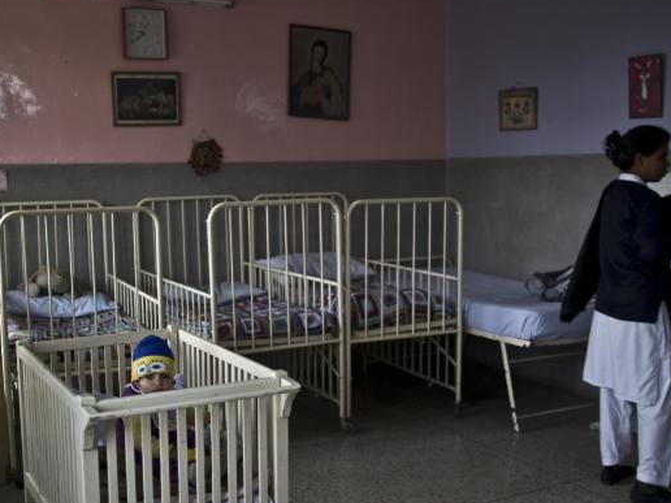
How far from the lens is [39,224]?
15.9 feet

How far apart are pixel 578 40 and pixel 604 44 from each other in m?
0.21

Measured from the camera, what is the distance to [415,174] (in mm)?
6165

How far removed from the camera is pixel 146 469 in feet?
6.91

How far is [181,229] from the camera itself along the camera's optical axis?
211 inches

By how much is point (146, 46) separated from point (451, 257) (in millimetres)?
2578

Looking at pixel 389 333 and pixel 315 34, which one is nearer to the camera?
pixel 389 333

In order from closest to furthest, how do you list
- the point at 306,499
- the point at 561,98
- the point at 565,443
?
the point at 306,499
the point at 565,443
the point at 561,98

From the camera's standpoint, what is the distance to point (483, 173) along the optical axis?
5896 millimetres

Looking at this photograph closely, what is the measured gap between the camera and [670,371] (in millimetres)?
3366

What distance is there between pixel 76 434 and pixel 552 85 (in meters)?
4.05

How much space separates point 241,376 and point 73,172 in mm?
2909

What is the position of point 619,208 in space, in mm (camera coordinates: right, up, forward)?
(1115, 167, 3399)

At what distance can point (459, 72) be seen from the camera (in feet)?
20.0

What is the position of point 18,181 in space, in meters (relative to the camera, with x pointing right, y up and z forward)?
(-1.85, 0.41, 4.86)

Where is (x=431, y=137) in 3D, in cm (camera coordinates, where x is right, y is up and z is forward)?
(69, 83, 622)

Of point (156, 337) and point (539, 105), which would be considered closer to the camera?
point (156, 337)

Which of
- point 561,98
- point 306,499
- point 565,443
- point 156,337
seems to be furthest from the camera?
point 561,98

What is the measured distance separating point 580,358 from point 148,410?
352cm

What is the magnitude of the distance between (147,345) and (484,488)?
5.90ft

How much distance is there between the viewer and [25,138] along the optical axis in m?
4.86

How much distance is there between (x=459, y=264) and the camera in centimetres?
445

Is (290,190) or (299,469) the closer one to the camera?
(299,469)
